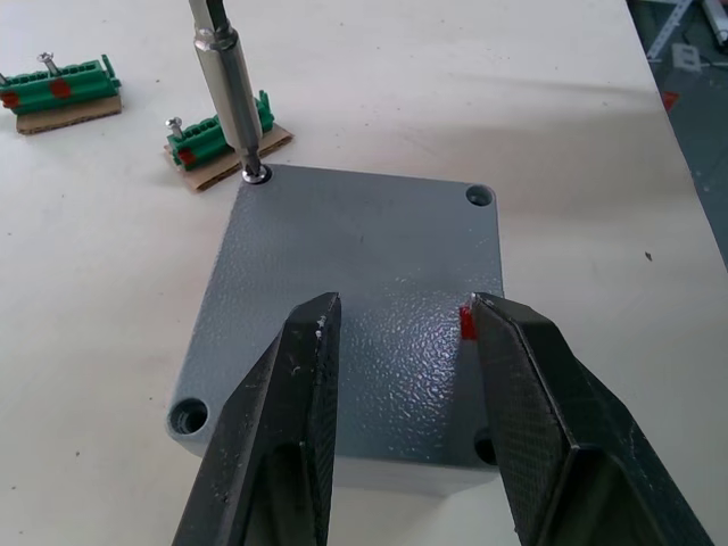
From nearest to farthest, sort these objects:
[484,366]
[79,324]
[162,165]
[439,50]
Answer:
1. [484,366]
2. [79,324]
3. [162,165]
4. [439,50]

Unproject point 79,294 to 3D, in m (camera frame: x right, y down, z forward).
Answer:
(-0.109, 0.009, 0.168)

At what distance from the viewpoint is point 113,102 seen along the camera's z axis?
8.43 inches

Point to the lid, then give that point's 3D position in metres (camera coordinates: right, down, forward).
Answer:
[364,308], at (0.000, 0.009, 0.106)

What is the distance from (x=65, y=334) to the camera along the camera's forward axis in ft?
0.521

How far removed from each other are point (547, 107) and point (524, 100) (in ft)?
0.040

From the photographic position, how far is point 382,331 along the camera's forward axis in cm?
10.3

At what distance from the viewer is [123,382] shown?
0.488 feet

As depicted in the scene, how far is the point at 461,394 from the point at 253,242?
0.061 m

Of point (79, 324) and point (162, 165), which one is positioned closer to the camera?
point (79, 324)

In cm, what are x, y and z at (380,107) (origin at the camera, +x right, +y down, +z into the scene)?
(0.7, -8.3, 22.6)

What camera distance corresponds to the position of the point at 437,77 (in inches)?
9.48

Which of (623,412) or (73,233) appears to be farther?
(73,233)

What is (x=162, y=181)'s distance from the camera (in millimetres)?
198

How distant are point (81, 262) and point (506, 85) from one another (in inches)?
8.72

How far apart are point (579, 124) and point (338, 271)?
0.182 m

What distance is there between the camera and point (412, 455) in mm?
89

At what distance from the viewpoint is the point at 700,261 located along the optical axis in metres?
0.187
